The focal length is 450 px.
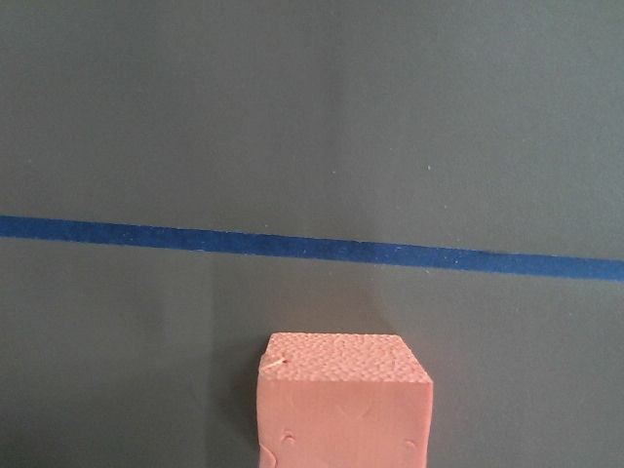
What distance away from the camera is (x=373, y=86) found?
8.15 inches

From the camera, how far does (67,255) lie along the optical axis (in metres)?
0.209

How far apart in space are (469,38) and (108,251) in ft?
0.629

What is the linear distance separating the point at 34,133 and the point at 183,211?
77 mm

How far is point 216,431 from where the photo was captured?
21.2 cm

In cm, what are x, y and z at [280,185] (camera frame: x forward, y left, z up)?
(20.8, 1.5, 2.3)

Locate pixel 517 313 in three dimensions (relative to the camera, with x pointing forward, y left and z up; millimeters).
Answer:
(211, -95, -36)

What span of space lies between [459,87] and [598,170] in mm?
75

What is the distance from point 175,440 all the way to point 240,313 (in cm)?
6.7

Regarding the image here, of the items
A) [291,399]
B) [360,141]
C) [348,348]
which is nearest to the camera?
[291,399]

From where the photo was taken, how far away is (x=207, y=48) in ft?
0.677

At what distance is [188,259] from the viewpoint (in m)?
0.209

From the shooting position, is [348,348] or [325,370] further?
[348,348]

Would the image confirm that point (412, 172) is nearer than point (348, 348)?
No

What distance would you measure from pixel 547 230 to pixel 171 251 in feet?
0.571

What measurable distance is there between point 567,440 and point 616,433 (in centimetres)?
2.4

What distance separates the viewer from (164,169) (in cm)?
20.8

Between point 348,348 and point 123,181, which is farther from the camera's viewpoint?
point 123,181

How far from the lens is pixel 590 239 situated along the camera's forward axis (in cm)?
21.0

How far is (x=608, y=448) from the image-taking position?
213mm

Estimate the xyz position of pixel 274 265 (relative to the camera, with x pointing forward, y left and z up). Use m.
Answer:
(0.210, 0.018, -0.013)

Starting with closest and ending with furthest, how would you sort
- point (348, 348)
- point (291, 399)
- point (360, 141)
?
point (291, 399)
point (348, 348)
point (360, 141)

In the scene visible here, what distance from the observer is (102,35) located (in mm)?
206
